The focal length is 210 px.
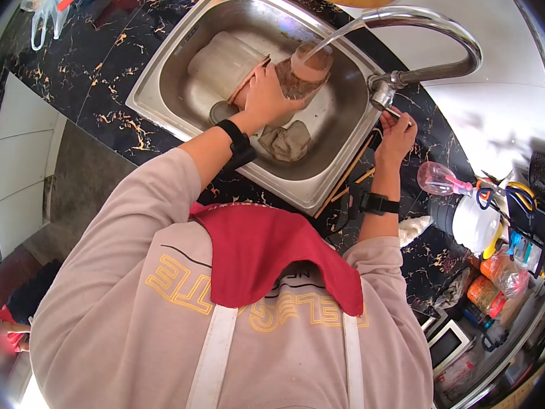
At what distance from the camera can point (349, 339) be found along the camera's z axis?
0.16 metres

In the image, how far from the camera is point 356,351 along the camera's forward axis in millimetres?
151

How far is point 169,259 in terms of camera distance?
161 mm

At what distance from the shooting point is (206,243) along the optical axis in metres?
0.20

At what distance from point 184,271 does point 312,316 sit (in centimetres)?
12.2

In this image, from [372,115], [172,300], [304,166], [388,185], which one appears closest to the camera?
[172,300]

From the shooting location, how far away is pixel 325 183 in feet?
1.49

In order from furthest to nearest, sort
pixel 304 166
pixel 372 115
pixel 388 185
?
pixel 304 166 → pixel 372 115 → pixel 388 185

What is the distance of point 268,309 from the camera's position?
18.6 centimetres

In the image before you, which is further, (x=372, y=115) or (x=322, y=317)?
(x=372, y=115)

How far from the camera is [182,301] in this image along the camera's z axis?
14.6 centimetres

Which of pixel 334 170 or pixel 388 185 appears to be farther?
pixel 334 170

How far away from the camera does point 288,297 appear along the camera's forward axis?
0.19 meters

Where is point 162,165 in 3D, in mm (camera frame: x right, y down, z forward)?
(-138, -49, 238)

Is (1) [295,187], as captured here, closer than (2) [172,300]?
No

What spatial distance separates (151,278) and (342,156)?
1.400ft

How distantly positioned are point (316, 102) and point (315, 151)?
0.15 metres

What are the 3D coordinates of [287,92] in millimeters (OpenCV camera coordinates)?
(32, -228, 390)

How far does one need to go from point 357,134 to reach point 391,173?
0.15 metres

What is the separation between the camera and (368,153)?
0.45 meters

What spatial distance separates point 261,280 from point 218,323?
0.209ft

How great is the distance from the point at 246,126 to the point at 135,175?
0.606 ft

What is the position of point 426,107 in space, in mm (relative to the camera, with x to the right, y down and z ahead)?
(430, -266, 430)
